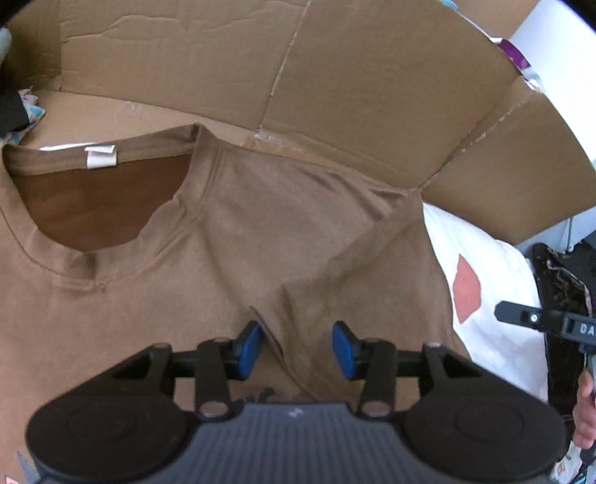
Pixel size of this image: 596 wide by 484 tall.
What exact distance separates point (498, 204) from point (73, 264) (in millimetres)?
443

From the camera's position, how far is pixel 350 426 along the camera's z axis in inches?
2.03

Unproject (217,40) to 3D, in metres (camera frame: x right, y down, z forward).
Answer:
(-0.068, -0.193, 0.174)

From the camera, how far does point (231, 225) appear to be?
0.574 feet

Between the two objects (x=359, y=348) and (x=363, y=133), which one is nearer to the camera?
(x=359, y=348)

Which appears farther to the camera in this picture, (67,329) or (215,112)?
(215,112)

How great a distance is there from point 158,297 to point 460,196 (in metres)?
0.342

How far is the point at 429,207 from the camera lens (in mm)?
292

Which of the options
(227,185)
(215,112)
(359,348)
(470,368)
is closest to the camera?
(470,368)

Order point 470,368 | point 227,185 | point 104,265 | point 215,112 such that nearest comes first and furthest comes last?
point 470,368 < point 104,265 < point 227,185 < point 215,112

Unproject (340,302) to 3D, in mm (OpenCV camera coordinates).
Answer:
(29, 27, 176)

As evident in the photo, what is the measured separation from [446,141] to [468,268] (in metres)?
0.143

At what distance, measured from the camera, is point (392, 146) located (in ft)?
0.854

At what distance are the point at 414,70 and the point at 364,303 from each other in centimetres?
20.8

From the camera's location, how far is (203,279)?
0.152 meters

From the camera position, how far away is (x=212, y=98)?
0.746 feet

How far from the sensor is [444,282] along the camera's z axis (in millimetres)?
221

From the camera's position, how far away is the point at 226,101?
0.230m

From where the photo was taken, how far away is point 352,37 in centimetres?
16.9

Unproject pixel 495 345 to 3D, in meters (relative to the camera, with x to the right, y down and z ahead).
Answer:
(0.212, 0.090, 0.226)

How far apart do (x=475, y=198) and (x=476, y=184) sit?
26 mm

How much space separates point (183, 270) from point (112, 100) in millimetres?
238

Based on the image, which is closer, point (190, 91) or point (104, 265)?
point (104, 265)
